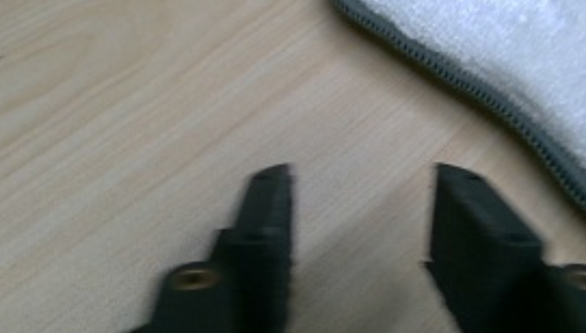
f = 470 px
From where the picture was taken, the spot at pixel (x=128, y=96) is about 149 mm away.
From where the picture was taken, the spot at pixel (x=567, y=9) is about 138 mm away.
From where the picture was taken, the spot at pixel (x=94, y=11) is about 166 mm away.
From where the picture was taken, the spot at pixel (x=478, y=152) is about 136 mm away.
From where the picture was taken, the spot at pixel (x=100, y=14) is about 166 mm away.
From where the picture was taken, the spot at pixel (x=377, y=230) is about 126 mm away.
